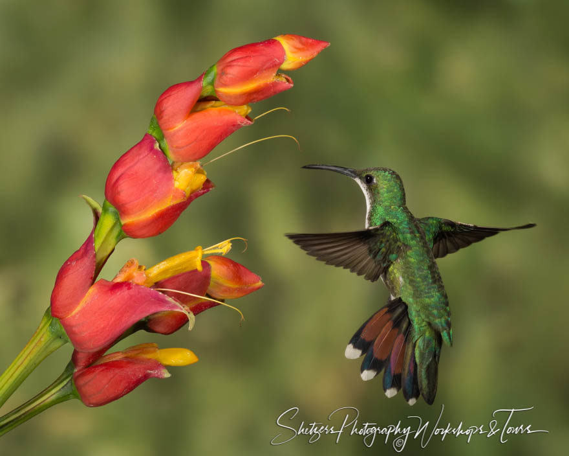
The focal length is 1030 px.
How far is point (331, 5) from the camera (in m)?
0.656
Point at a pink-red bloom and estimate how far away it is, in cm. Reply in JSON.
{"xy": [140, 295], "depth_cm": 31.9}
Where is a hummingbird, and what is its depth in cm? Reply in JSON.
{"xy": [402, 277], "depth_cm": 46.7}
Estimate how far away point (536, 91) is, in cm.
68.2
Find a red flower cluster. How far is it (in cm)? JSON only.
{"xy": [152, 214], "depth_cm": 32.4}
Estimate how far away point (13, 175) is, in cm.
59.5
